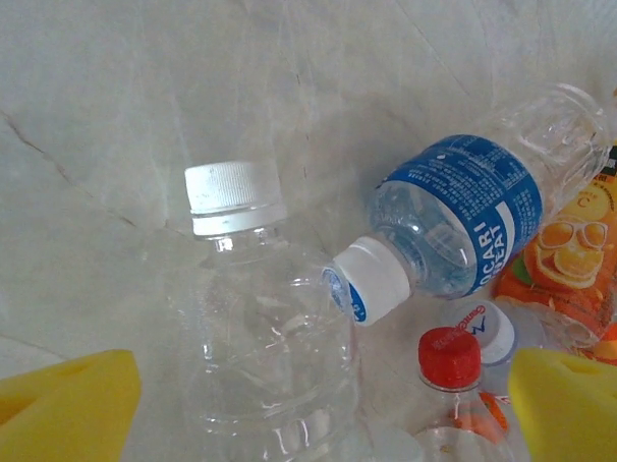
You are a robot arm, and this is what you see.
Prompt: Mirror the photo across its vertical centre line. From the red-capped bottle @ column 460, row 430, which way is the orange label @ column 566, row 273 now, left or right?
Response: Left.

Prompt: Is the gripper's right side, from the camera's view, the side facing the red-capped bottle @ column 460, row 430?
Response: Yes.

